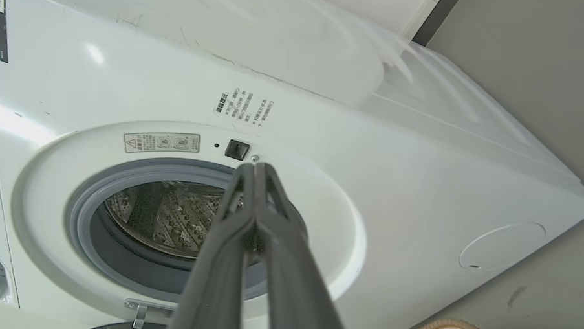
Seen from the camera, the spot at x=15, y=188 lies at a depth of 33.1 centimetres.
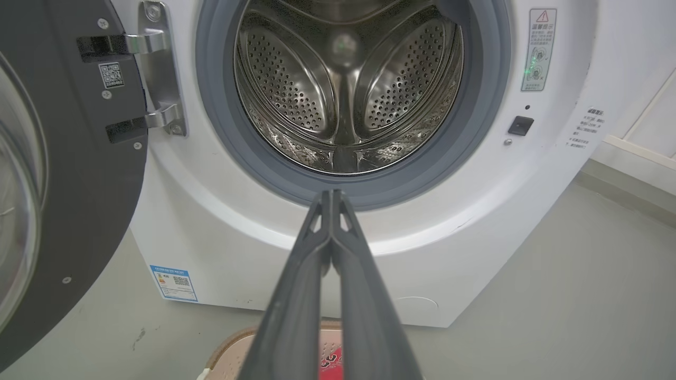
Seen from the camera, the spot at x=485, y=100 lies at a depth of 28.9 centimetres.
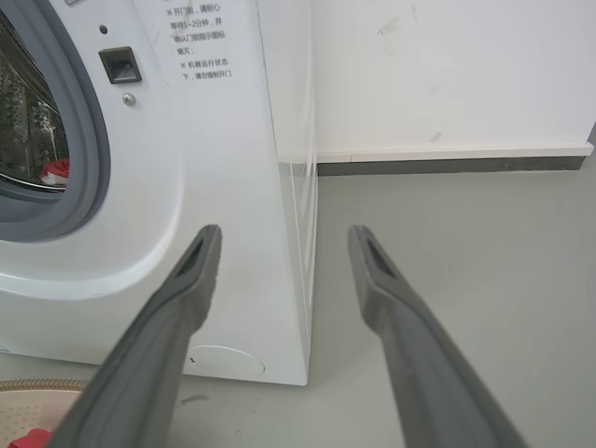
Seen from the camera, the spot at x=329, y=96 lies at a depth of 79.4 centimetres.
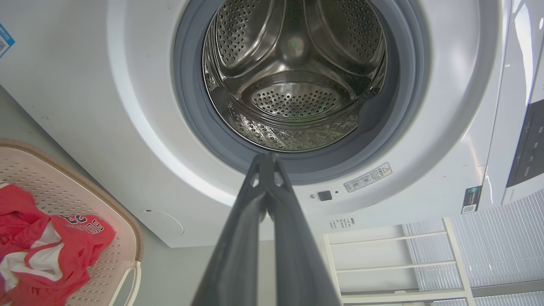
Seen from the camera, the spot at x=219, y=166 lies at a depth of 39.6 centimetres.
